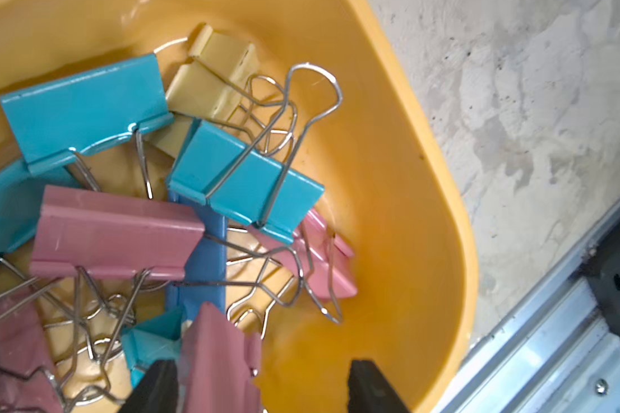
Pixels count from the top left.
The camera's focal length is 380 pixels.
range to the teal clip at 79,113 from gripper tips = 9.8 cm
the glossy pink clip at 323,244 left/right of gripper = right
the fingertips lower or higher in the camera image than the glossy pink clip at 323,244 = lower
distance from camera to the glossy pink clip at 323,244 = 16.8 cm
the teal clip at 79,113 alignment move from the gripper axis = left 6.4 cm, up 4.5 cm
